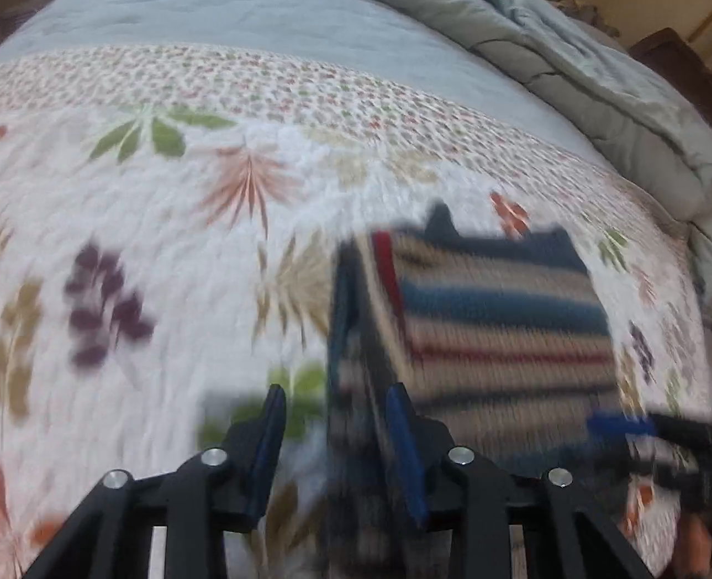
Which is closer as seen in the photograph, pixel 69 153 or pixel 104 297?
pixel 104 297

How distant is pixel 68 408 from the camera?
0.445ft

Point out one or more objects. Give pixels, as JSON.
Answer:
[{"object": "bunched-up duvet", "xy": [585, 68]}]

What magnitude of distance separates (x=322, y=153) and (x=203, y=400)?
0.753 ft

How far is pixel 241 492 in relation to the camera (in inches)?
2.50

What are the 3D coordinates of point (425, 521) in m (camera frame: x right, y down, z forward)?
(0.016, 0.051, 0.062)

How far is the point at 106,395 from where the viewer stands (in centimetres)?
15.0

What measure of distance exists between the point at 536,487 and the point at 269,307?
7.20 inches

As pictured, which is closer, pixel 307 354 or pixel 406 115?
pixel 307 354

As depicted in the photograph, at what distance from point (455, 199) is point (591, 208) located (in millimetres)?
294

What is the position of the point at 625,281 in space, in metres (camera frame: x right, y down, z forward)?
(0.401, -0.017, 0.384)

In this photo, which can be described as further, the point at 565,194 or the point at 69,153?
the point at 565,194

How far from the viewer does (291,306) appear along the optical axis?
0.218 m

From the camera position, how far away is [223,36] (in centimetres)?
35.3

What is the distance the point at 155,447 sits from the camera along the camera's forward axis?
0.152 m

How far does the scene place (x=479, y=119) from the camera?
42.5cm

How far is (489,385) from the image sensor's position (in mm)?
163

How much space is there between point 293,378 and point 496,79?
670mm
